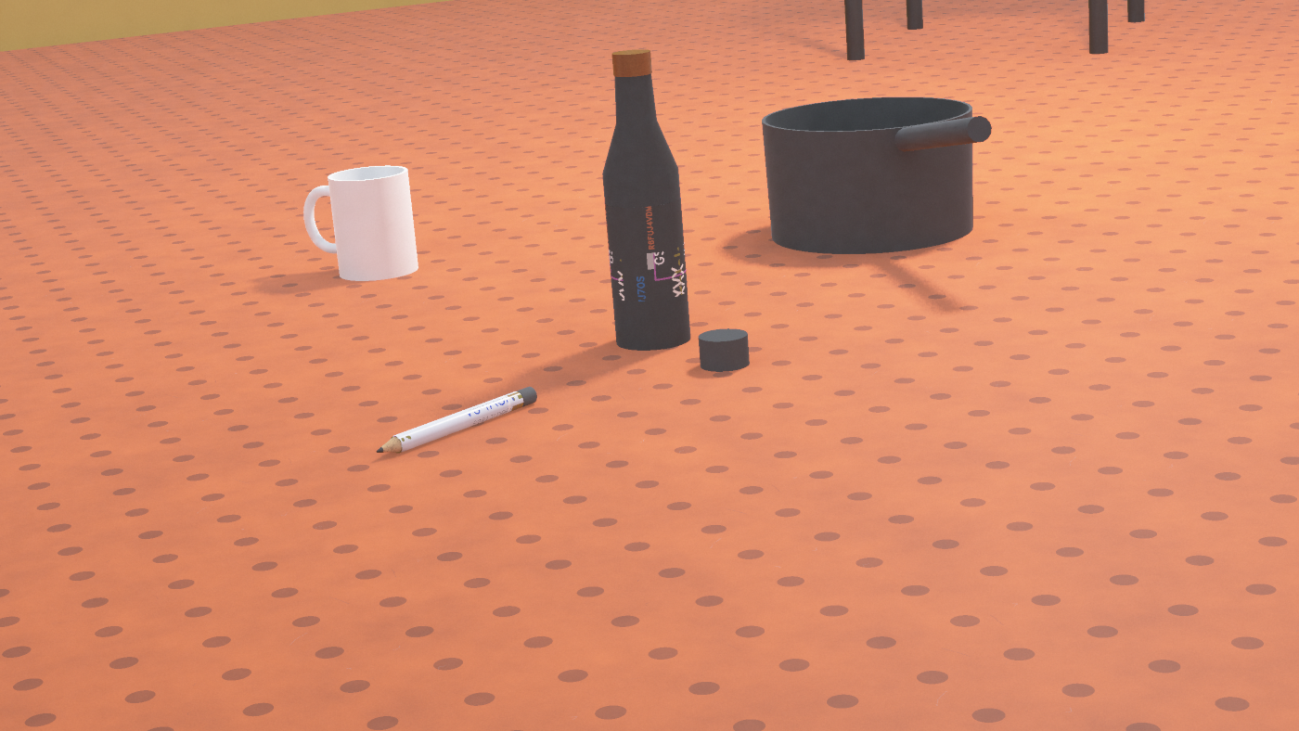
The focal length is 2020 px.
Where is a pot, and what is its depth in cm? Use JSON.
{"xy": [871, 173], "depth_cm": 183.8}
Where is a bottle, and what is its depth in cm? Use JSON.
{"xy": [644, 217], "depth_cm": 156.2}
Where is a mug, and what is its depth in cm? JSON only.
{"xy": [367, 223], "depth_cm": 189.6}
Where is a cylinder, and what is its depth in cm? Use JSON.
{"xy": [724, 350], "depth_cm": 151.2}
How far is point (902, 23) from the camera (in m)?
3.620
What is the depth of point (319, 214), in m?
2.258
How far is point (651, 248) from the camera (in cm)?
156.9
